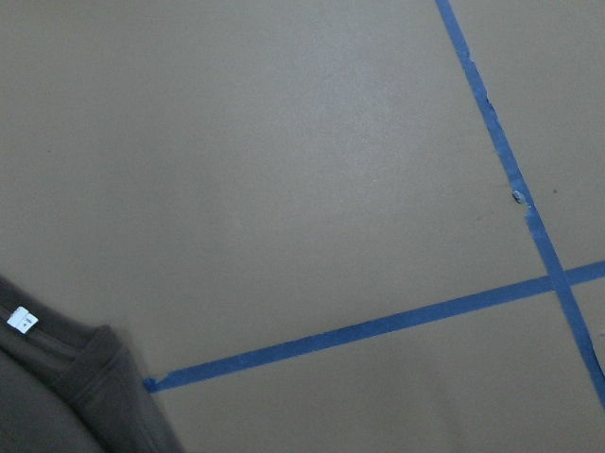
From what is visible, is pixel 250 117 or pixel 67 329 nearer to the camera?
pixel 67 329

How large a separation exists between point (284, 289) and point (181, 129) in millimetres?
146

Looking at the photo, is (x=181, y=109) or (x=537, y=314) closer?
(x=537, y=314)

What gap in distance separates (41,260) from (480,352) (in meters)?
0.304

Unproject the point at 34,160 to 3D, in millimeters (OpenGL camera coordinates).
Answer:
(-206, 49, -334)

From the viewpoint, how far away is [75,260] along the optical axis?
1.010 ft

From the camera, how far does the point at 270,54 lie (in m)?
0.347

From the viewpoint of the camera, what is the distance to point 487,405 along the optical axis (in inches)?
10.31

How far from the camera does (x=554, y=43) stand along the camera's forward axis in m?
0.331

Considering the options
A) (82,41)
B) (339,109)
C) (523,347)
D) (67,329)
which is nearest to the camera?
(523,347)

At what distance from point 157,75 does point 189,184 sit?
0.328ft

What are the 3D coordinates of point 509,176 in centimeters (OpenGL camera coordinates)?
(14.2, 3.4, -30.3)

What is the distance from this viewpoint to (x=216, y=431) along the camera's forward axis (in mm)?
268

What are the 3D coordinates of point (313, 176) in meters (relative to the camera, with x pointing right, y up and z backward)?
(0.007, 0.035, -0.314)

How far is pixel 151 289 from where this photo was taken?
0.298 m

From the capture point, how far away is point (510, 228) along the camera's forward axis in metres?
0.292

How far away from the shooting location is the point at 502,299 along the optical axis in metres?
0.279

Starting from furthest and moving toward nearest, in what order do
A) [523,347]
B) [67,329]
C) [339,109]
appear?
[339,109]
[67,329]
[523,347]

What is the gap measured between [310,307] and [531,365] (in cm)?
14.0

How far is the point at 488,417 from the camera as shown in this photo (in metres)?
0.260

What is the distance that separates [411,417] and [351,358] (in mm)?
49

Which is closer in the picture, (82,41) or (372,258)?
(372,258)

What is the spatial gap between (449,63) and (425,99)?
3.6 centimetres
